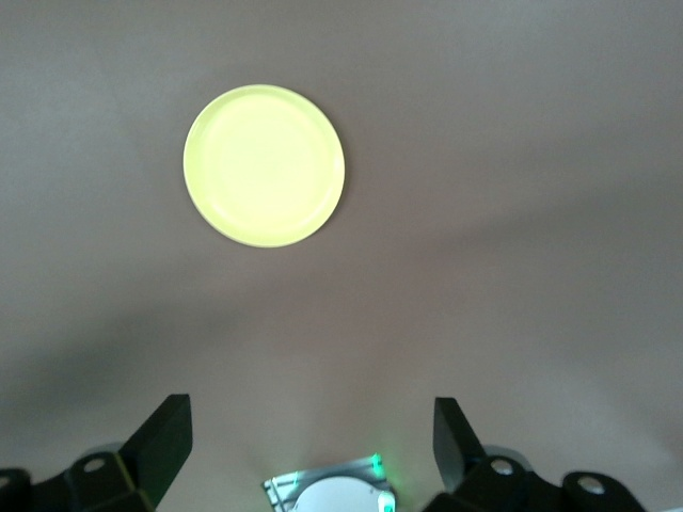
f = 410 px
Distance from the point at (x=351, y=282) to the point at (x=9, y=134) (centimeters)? Around 43.5 centimeters.
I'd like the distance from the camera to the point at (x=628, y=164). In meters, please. Around 0.513 meters.
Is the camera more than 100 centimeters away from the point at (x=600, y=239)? Nope.
